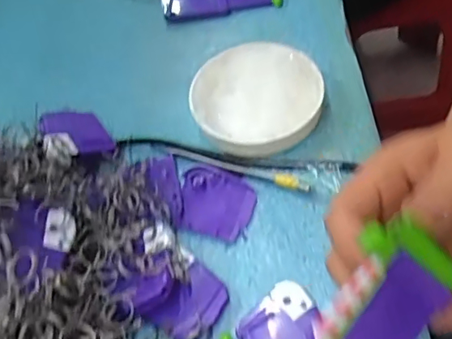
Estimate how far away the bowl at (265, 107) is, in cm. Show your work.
Edge pixels: (188, 99), (324, 99)
Physical span ≈ 11.3 cm
Span in the image = 324 − 188 = 136 px
Focal length ≈ 520 px
Distance = focal length × physical span ÷ span in the image = 520 × 11.3 ÷ 136 = 43.2 cm
